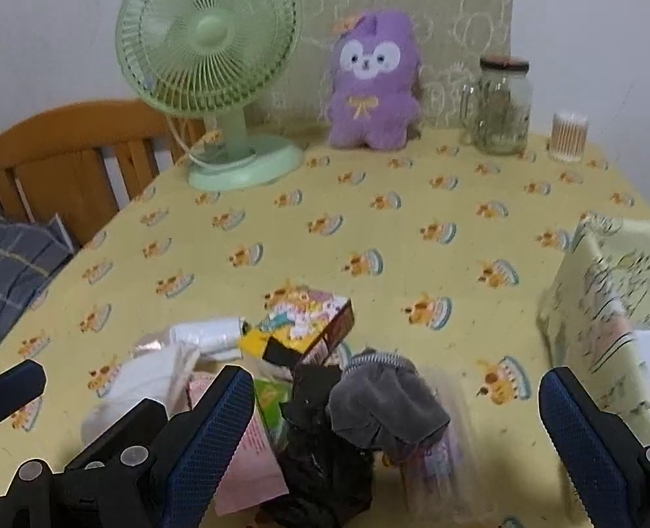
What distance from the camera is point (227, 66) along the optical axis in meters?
0.404

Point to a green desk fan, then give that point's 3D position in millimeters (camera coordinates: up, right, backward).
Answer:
(209,62), at (216, -134, -392)

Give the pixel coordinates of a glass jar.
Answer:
(505,105)

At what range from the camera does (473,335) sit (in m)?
0.274

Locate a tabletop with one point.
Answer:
[432, 260]

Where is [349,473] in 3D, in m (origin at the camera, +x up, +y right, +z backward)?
(-0.102, 0.009, -0.178)

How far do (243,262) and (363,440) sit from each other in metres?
0.241

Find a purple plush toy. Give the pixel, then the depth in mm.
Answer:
[373,89], 536 mm

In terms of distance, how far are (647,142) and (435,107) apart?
1.339ft

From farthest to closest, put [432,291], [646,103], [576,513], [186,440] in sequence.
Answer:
[646,103], [432,291], [576,513], [186,440]

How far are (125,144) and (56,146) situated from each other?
9.70 inches

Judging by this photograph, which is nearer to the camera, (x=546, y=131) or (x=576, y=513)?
(x=576, y=513)

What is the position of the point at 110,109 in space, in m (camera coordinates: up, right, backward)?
(0.317, -0.468, -0.727)

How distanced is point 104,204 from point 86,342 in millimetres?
691

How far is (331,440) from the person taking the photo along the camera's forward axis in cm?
18.8

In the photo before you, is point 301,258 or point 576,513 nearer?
point 576,513

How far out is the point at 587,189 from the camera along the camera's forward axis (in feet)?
1.415

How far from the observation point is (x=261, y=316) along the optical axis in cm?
32.1

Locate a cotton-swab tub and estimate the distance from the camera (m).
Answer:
(568,135), 0.485 m

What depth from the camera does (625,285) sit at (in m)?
0.210

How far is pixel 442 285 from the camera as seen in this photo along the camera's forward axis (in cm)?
32.4

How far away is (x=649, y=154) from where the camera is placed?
1.810 feet
